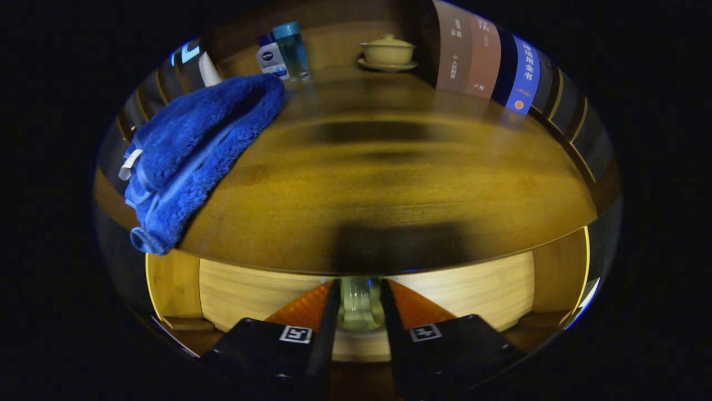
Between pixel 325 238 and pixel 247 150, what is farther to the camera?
pixel 247 150

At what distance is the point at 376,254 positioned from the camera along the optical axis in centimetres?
7.8

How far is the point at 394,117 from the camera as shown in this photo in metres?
0.121

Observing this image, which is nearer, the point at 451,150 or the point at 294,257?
the point at 294,257

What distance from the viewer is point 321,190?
9.5 centimetres

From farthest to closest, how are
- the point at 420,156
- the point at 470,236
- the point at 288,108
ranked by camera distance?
1. the point at 288,108
2. the point at 420,156
3. the point at 470,236

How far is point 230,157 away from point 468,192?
158 millimetres

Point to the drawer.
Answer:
[256,290]

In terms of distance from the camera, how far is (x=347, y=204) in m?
0.090

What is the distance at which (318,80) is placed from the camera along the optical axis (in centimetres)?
17.6

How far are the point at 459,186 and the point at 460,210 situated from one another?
17 mm

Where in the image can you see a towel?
(194, 151)

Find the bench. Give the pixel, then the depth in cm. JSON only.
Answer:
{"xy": [389, 189], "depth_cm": 9.2}

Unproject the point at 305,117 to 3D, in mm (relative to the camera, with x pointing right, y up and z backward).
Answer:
(-46, 87, -130)

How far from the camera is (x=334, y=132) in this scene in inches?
4.57

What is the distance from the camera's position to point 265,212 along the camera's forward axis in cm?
9.1

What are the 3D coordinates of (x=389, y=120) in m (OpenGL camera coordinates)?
(0.021, 0.074, -0.119)

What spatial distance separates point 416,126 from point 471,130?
47 millimetres

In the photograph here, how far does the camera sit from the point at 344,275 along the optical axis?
7.6cm
